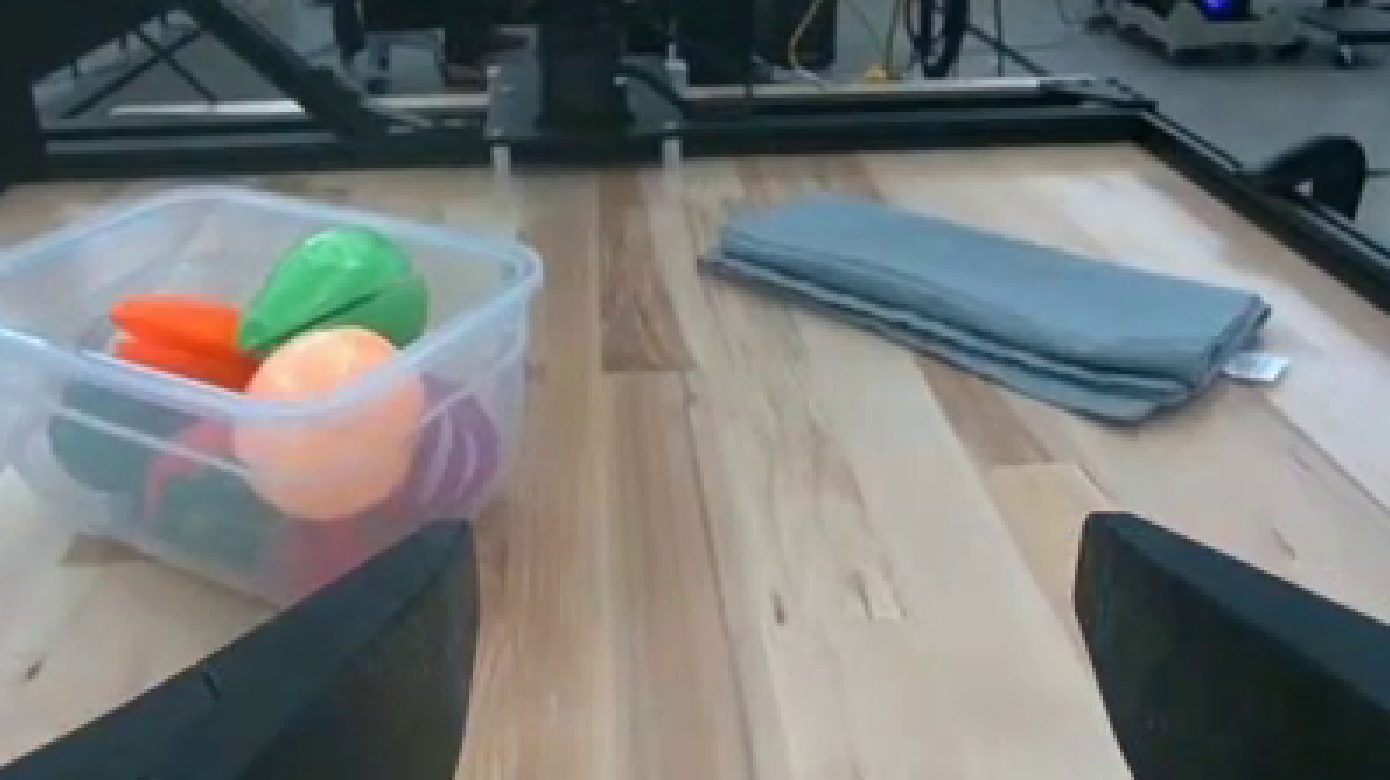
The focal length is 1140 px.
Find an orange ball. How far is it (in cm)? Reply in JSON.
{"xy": [330, 463], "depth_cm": 30.0}
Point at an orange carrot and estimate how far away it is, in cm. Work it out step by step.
Position in the image: (173, 320)
Edges: (115, 304), (235, 332)
Size in the image = √((235 - 115)² + (332 - 304)²) = 123 px
Physical size ≈ 3.7 cm
Distance from the camera = focal length · physical size / size in the image = 1140 · 3.7 / 123 = 34.3 cm
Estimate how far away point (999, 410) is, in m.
0.44
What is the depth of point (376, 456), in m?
0.31
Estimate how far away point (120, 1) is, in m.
0.72
